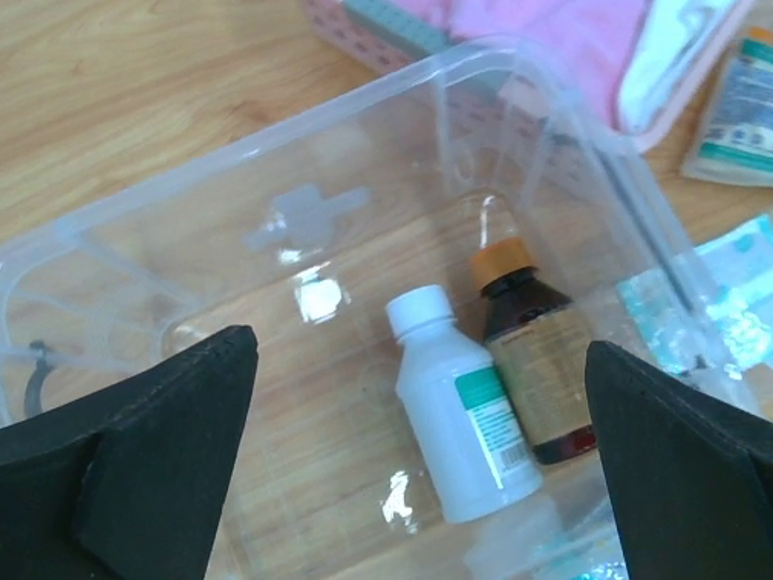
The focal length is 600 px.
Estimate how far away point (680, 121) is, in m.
0.324
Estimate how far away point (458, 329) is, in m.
0.274
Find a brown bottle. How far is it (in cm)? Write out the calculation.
Pixel: (536, 332)
Edge pixels: (495, 243), (586, 450)
Size in the image = √((586 − 495)² + (450 − 243)²) = 226 px
True size ≈ 9.8 cm
Depth = focal length × true size / size in the image = 600 × 9.8 / 226 = 26.0 cm
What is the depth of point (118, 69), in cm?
35.2
